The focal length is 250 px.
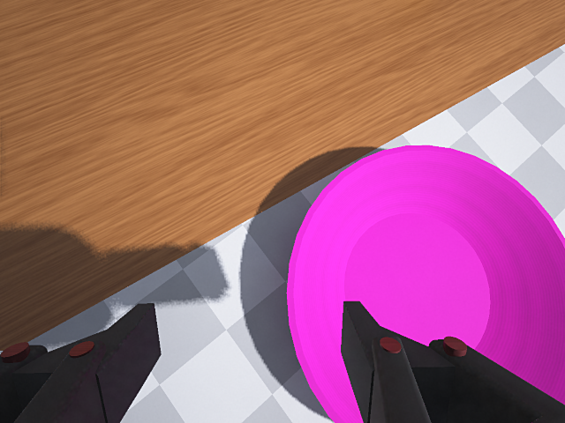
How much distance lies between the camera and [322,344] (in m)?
0.116

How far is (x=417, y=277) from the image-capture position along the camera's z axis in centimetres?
14.0

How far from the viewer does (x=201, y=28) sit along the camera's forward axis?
16.2cm

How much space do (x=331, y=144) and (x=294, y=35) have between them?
0.263 feet

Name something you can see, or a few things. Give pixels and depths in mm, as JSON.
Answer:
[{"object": "plate", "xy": [429, 267], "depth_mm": 142}]

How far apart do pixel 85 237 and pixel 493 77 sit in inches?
10.91

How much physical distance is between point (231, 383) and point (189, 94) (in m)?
0.161

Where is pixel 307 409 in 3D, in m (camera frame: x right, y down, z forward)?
(0.012, 0.098, 0.125)

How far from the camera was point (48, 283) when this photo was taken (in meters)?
0.124

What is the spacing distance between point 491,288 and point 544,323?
0.025 meters

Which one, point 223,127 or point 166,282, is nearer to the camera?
point 166,282

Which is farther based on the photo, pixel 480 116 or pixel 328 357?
pixel 480 116

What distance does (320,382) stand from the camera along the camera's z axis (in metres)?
0.107

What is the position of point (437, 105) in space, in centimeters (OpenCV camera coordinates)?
(10.4, -7.1, 16.9)

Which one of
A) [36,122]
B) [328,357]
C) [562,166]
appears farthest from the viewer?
[562,166]

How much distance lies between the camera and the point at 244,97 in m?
0.155

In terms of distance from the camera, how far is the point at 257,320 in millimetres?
131

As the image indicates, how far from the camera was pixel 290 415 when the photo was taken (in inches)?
4.87
